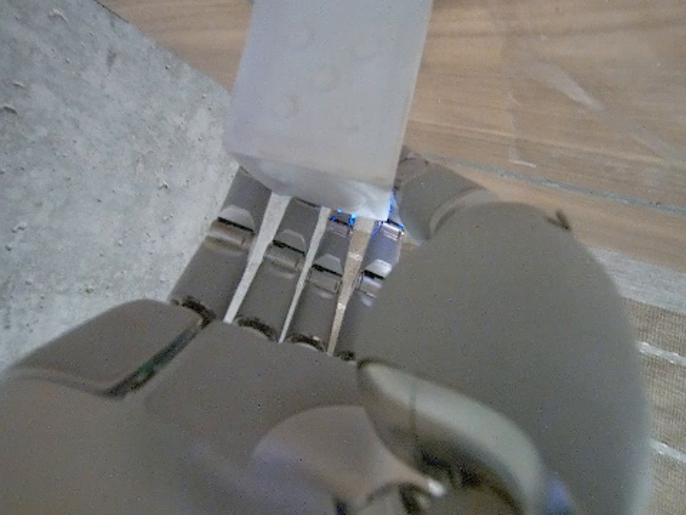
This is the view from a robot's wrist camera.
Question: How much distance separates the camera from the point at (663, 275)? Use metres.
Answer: Somewhere near 0.435 metres.

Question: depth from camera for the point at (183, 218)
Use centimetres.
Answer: That's 43.1 centimetres.

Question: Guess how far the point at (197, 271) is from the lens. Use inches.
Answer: 3.9 inches.

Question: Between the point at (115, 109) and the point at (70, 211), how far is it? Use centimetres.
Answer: Looks like 10.9 centimetres.

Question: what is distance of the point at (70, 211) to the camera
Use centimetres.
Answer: Looks like 32.9 centimetres.

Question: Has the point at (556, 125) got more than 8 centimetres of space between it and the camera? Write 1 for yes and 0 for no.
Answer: 1

